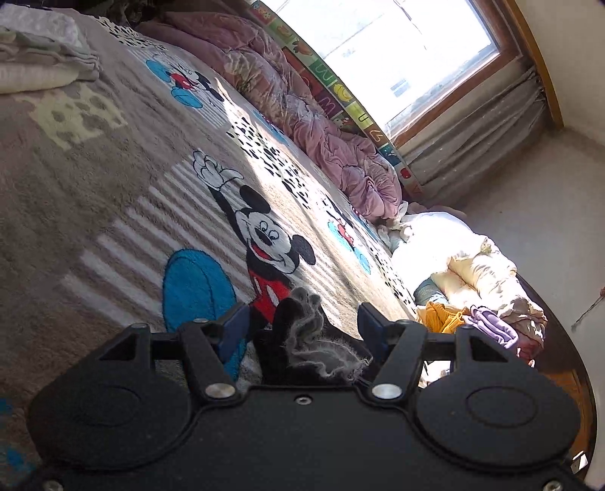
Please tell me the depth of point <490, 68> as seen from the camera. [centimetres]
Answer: about 139 centimetres
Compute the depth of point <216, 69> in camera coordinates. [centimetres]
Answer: about 97 centimetres
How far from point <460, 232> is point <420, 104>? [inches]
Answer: about 40 inches
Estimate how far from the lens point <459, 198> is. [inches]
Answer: about 76 inches
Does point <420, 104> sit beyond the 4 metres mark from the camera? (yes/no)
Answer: no
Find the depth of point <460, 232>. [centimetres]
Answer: about 118 centimetres
